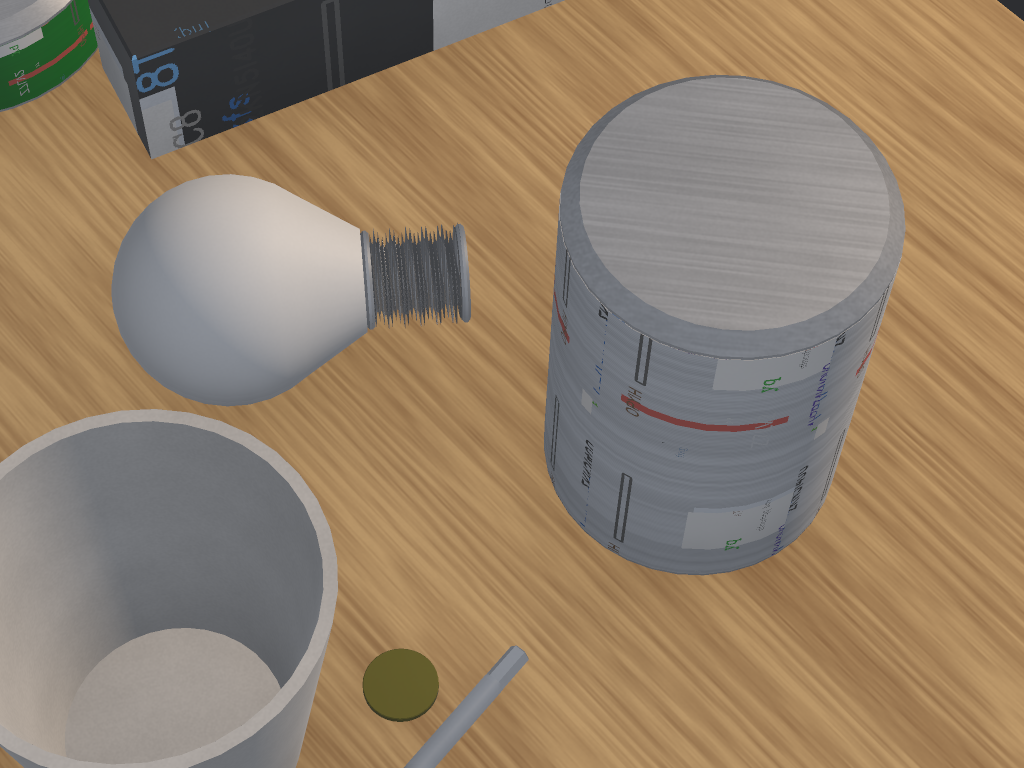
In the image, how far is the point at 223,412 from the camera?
0.559m

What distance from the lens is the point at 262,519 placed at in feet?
1.560

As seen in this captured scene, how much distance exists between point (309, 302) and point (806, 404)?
127 millimetres

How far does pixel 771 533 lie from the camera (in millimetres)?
523

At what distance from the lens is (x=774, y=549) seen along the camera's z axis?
1.748 ft

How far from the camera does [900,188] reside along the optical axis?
600 mm

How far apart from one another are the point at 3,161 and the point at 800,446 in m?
0.245

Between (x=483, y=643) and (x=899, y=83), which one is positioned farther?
(x=899, y=83)

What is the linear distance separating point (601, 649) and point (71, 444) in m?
0.142

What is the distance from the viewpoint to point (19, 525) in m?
0.467

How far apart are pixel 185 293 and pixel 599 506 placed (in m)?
0.111

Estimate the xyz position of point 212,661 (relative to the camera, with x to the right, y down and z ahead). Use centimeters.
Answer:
(-7.2, 6.6, 51.9)

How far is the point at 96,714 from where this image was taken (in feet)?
1.677

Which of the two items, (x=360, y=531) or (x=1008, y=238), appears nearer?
(x=360, y=531)

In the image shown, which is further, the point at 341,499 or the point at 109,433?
the point at 341,499

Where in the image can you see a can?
[713,318]

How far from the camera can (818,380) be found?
463mm

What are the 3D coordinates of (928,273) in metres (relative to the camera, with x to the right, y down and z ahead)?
(0.112, -0.030, 0.585)
